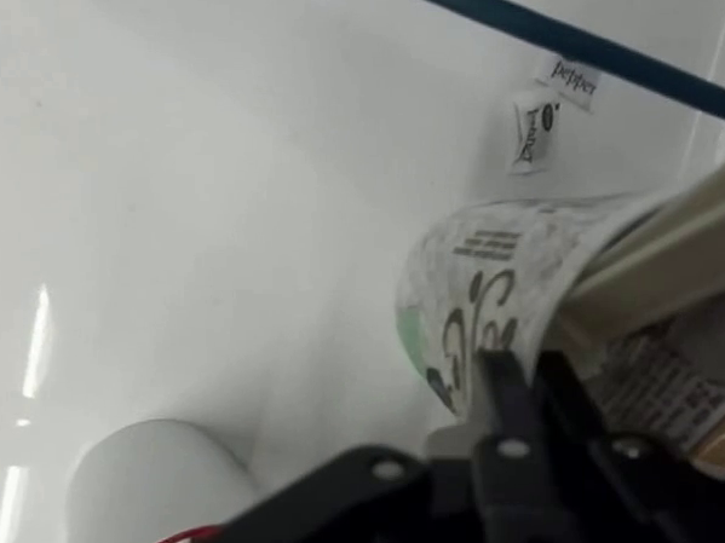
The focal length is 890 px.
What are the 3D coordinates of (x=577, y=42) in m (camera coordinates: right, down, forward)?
(0.061, -0.064, 0.254)

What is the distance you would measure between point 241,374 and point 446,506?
26.7cm

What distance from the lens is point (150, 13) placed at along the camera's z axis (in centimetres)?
33.5

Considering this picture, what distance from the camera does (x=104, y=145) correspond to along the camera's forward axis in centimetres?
33.9

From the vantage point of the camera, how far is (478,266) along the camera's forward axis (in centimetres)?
20.6

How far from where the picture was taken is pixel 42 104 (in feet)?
1.075

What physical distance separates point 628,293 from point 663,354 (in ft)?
0.105

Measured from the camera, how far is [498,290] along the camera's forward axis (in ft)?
0.622

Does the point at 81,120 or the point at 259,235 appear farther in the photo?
the point at 259,235

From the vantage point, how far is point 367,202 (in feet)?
1.261

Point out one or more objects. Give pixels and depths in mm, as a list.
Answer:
- cup [476, 270]: 205 mm

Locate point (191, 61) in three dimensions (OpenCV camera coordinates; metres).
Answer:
(-0.065, -0.080, 0.344)

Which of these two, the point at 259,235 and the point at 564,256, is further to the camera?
the point at 259,235

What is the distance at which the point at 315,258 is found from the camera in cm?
38.2

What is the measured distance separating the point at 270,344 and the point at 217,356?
0.078 feet

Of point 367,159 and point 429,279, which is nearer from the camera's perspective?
point 429,279

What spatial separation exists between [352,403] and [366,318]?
1.59 inches

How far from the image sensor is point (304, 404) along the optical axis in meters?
0.395
